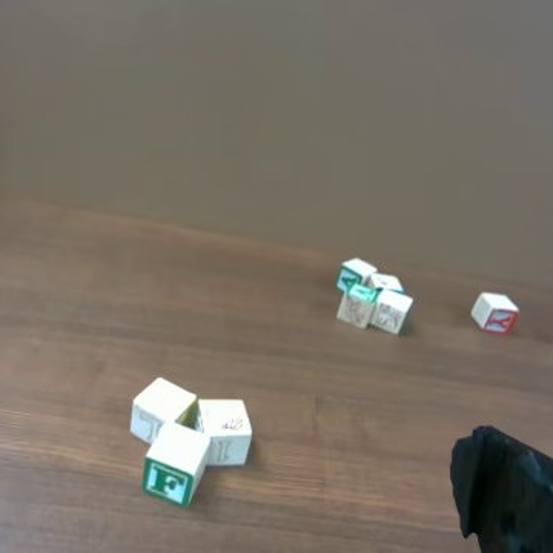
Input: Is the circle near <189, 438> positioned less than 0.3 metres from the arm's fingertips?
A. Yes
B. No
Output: A
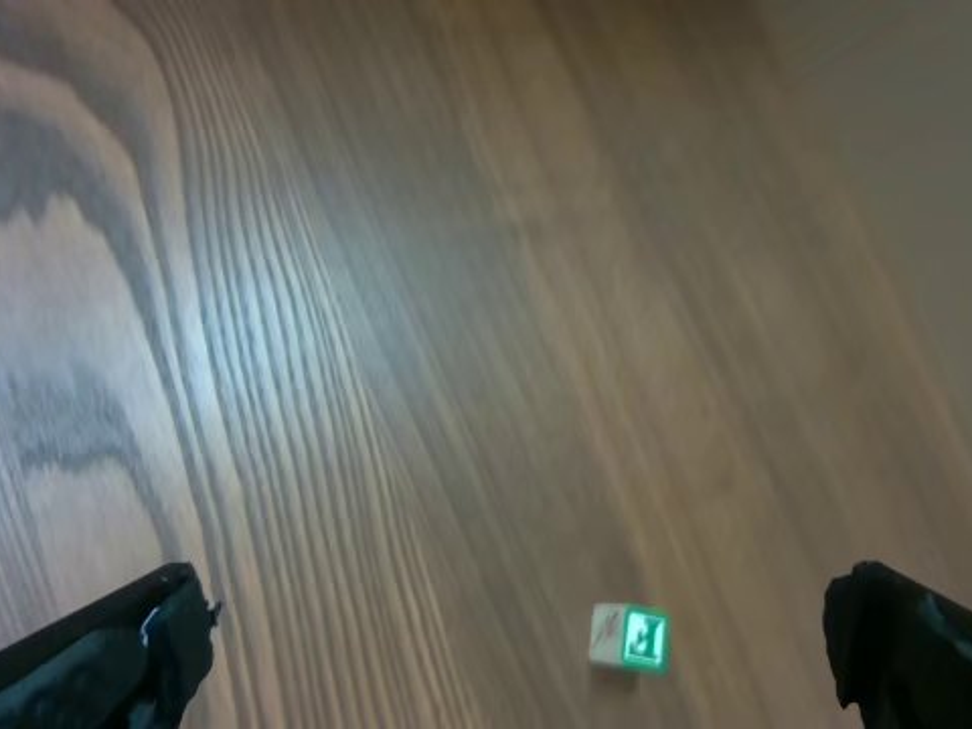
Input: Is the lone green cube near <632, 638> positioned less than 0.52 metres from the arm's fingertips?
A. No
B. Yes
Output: B
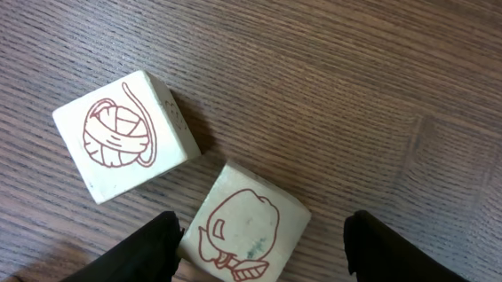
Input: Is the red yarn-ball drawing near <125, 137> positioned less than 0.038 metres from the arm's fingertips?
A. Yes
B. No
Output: B
